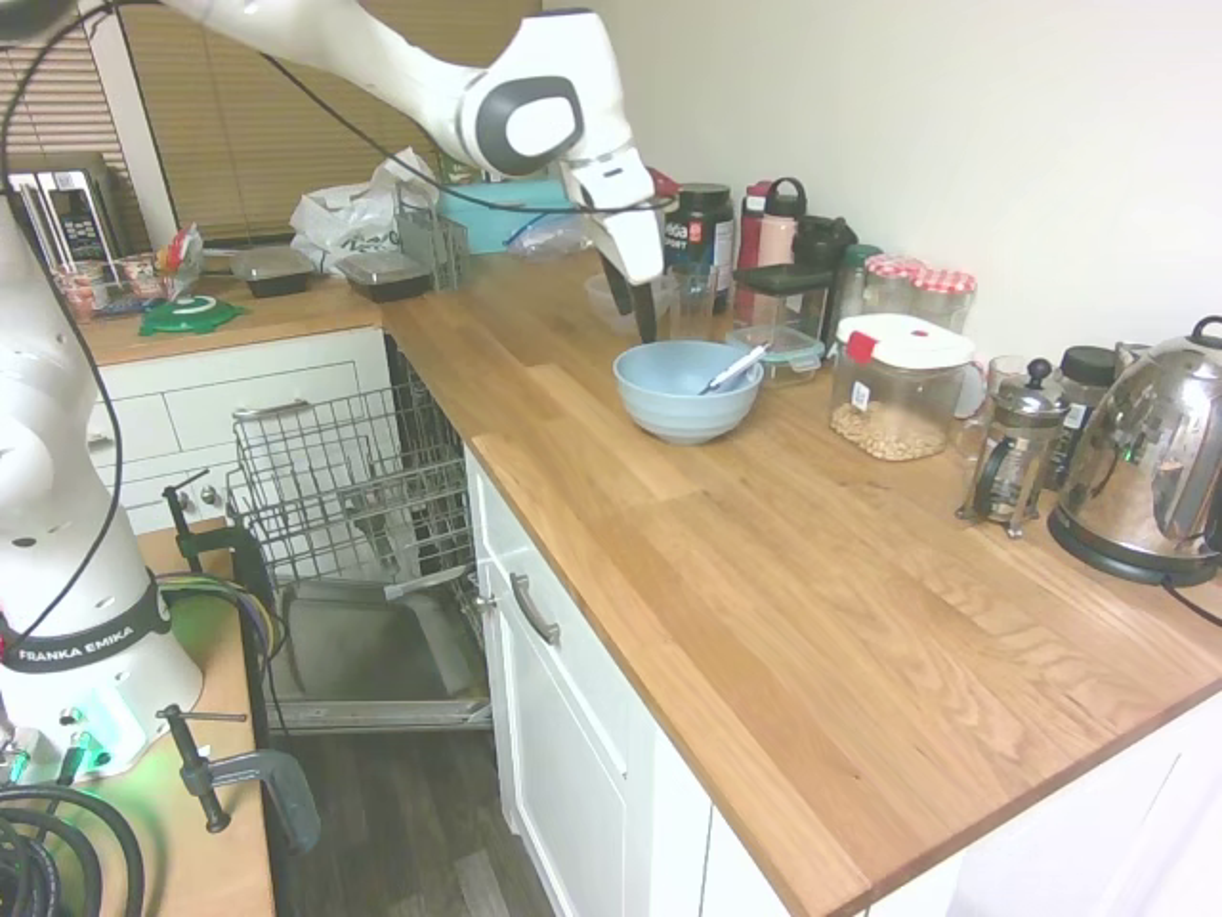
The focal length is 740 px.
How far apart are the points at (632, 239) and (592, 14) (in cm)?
20.9
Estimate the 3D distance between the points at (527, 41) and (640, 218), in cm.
19.0
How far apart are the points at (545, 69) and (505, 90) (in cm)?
4.9
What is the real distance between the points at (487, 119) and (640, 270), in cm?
20.6
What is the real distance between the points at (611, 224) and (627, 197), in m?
0.030
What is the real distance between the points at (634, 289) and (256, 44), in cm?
41.4
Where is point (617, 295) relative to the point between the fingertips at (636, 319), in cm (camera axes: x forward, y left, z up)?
1.8, 2.3, 3.5
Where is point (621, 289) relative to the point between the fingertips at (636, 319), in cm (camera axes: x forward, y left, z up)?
1.5, 1.9, 4.1
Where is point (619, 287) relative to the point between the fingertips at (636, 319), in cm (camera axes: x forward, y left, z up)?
1.3, 2.1, 4.3
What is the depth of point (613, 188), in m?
0.737
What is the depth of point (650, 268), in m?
0.775
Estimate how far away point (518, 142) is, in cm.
69.1
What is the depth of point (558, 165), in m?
0.780
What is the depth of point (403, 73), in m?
0.726
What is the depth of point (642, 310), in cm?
85.1
